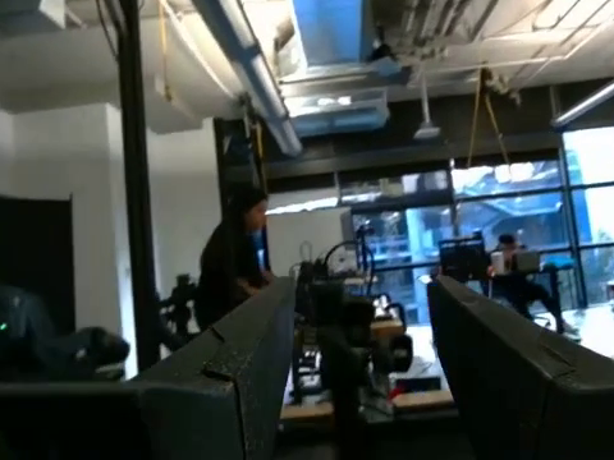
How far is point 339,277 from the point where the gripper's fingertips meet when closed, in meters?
0.576

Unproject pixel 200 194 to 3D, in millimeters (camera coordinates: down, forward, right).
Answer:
(-370, 4433, -1110)

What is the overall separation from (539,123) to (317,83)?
257.0 centimetres

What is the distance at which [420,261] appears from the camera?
4.590 m

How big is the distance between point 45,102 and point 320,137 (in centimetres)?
275.0

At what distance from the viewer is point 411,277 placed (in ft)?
15.021

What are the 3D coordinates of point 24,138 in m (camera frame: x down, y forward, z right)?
(-0.846, 3.981, -2.600)

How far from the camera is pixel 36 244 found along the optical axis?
3.545m

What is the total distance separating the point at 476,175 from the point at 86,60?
13.088ft

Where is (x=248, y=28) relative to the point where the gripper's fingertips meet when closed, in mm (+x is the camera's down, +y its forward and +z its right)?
(-1344, 2640, -397)

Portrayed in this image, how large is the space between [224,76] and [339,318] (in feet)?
12.562

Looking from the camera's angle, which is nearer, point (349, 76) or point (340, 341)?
point (340, 341)

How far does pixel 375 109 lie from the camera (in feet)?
14.756

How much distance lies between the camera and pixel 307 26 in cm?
322.5

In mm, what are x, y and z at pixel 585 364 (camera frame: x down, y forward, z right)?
(20, 59, 42)

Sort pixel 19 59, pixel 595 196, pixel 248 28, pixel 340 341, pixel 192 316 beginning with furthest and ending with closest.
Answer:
1. pixel 595 196
2. pixel 19 59
3. pixel 248 28
4. pixel 192 316
5. pixel 340 341

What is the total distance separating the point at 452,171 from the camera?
463.9 cm

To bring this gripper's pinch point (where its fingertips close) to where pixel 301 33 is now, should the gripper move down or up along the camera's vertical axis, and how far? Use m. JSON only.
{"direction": "up", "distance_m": 1.586}

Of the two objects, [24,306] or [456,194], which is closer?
[24,306]

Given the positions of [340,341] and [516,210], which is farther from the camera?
[516,210]

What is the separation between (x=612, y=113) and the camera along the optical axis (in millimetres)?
4310

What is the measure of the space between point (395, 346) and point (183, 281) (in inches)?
76.17

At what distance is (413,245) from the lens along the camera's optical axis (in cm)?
462.1

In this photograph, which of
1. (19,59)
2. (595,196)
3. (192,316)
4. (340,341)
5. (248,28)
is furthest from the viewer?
(595,196)

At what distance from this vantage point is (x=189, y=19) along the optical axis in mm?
3350

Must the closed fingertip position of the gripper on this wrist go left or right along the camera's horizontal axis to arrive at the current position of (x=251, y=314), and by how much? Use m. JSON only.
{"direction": "left", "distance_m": 0.029}

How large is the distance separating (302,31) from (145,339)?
305.7 centimetres
